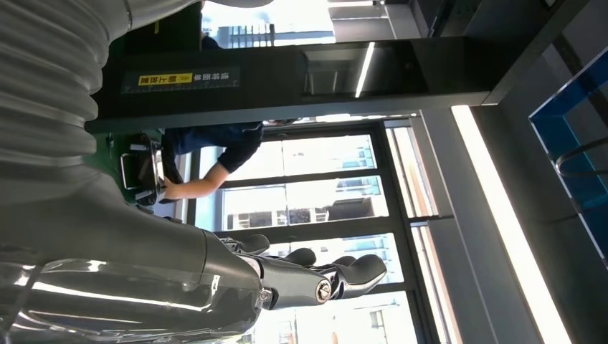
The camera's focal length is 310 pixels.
How much is the distance from the surface at (323,66) to the surface at (186,102)? In metres, please.
about 0.248 m
How far is the surface at (223,82) from where the picture was taken? In metres, please.
about 0.530 m
i need the depth for the surface at (323,66)
In metres, please.
about 0.554 m
